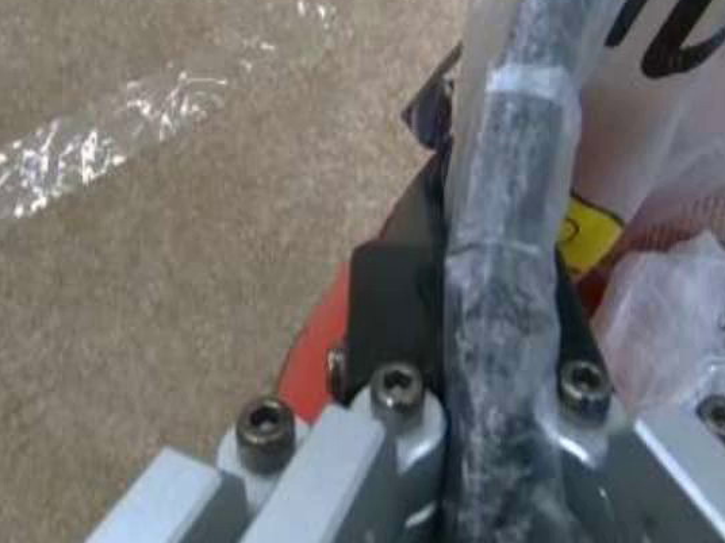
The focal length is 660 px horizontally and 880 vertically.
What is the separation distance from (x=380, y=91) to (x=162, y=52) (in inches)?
7.02

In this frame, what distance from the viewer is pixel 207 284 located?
1.535ft

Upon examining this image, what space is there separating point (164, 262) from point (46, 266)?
0.074 meters

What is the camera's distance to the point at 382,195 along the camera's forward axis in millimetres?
529

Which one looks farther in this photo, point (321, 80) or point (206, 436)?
point (321, 80)

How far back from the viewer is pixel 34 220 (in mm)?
444

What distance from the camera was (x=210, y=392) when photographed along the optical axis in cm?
44.4

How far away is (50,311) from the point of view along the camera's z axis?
17.04 inches

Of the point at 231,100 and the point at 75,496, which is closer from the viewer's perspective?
the point at 75,496

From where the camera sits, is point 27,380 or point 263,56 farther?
point 263,56

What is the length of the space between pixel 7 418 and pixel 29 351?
0.033 m

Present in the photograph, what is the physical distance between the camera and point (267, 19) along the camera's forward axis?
0.557 m

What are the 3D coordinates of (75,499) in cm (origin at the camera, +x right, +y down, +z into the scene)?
(-17.1, 10.1, 40.3)

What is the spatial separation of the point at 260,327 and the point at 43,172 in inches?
6.57

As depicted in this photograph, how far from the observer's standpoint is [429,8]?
60.7cm

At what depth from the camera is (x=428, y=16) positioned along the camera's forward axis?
1.978 ft

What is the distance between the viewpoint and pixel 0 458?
399 mm

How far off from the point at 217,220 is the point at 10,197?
0.441ft

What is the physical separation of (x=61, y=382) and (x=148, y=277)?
7.4cm

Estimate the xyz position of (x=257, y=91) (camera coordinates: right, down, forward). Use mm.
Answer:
(-84, -109, 531)

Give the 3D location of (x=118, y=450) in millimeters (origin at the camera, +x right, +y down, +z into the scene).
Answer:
(-151, 83, 418)
